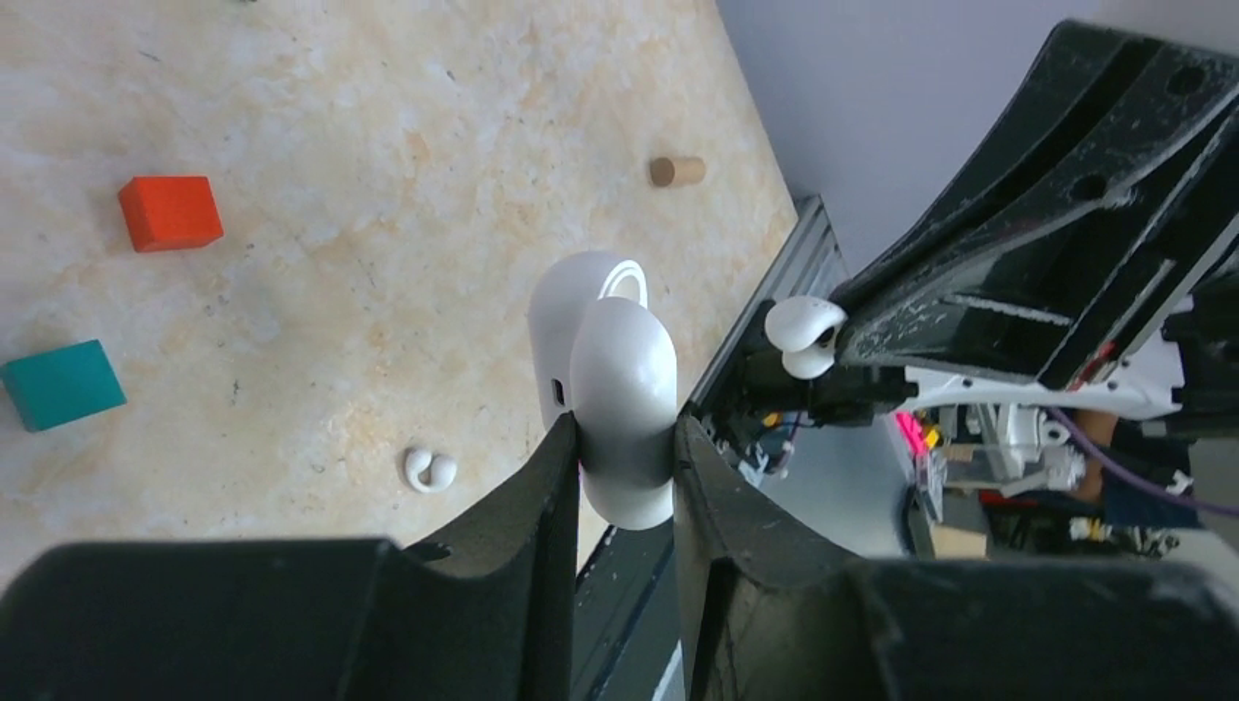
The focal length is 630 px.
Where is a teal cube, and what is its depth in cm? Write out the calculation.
Pixel: (62, 386)
Opposite edges: (50, 350), (72, 420)
Size in the image = sqrt((72 - 50)^2 + (420 - 350)^2) = 73 px
Physical size ≈ 2.5 cm
Depth = focal length * physical size / size in the image = 630 * 2.5 / 73 = 21.6 cm
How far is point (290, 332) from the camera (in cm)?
29.7
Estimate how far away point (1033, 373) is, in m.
0.202
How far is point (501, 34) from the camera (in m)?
0.417
